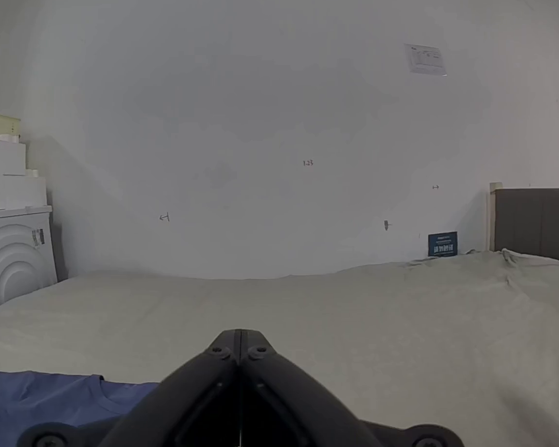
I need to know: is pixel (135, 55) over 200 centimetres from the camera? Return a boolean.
False

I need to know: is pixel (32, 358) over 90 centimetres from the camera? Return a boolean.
False

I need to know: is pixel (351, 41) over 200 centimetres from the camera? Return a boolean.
False

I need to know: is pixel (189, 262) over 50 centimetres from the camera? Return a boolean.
True

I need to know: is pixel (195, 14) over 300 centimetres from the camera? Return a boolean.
False

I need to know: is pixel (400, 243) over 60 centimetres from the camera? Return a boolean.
True

